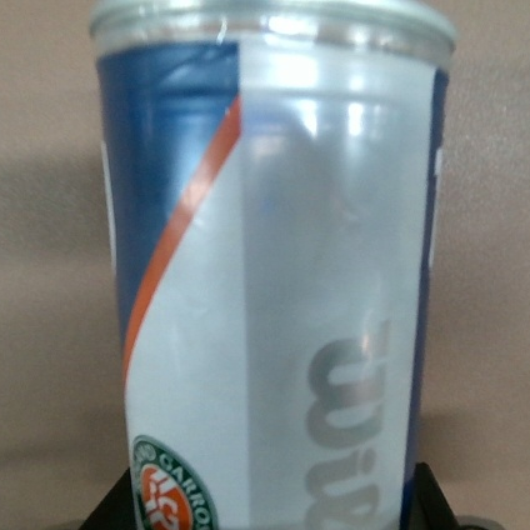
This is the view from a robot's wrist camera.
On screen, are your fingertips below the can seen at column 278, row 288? yes
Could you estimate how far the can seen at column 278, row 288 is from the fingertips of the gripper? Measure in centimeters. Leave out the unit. 9.4
